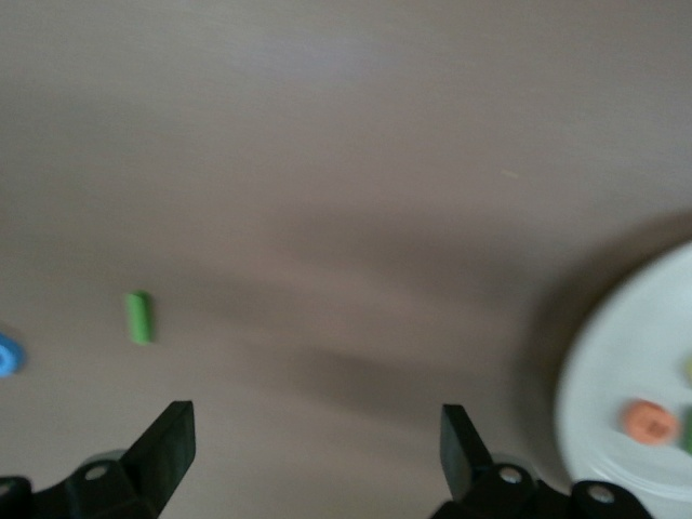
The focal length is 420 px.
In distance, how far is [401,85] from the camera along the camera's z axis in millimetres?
207

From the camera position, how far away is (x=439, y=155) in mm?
215

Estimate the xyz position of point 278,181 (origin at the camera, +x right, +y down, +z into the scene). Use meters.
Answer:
(-0.038, -0.043, 0.224)

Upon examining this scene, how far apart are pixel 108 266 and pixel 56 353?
72 millimetres

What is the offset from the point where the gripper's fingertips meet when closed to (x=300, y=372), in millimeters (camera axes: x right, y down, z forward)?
(-19, 8, 91)

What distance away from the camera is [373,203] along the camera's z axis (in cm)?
22.4

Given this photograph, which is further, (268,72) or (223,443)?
(223,443)

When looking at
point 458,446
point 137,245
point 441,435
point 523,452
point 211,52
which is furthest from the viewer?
point 523,452

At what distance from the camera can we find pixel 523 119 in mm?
208

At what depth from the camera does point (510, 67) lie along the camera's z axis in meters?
0.202

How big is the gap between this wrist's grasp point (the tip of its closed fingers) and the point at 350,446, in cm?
11.9

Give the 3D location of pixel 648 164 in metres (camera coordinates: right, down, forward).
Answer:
(0.151, -0.049, 0.209)

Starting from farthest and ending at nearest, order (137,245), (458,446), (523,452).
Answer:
(523,452)
(137,245)
(458,446)

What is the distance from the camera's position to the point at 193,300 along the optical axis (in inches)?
9.68

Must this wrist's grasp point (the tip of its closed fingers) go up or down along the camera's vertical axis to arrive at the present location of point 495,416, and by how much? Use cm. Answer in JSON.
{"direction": "down", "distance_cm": 3.5}

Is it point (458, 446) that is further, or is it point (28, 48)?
point (28, 48)

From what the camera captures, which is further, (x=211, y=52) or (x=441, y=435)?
(x=211, y=52)

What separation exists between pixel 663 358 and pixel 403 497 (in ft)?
0.585

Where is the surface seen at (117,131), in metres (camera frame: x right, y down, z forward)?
(-0.123, -0.069, 0.221)

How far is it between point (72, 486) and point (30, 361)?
213mm

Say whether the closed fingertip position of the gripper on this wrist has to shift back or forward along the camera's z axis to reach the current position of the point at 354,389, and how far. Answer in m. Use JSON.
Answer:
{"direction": "forward", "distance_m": 0.092}

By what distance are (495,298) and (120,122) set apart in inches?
8.84

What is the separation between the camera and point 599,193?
21.4 cm

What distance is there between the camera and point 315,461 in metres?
0.272

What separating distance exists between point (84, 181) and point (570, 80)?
0.259 meters

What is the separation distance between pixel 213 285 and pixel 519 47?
20.3 cm

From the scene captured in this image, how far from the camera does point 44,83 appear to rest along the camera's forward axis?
0.712 feet
